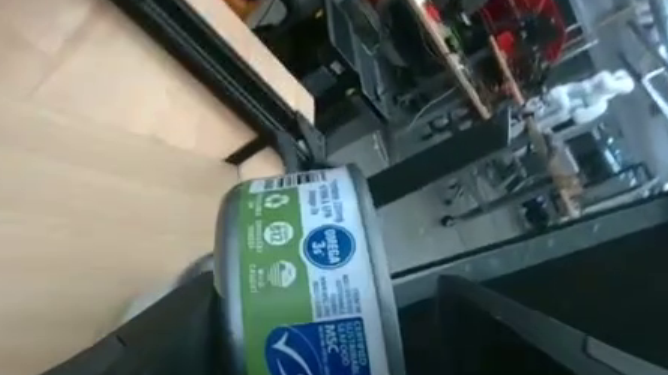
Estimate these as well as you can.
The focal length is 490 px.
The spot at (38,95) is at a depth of 0.333 m.
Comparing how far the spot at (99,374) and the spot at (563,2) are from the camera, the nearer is the spot at (99,374).
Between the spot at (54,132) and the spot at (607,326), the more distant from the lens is the spot at (607,326).
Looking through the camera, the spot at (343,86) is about 2.178 m away.
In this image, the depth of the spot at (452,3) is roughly 3.473 m.
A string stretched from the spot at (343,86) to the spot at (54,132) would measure 2.066 m.
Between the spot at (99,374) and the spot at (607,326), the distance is 1.220 m.
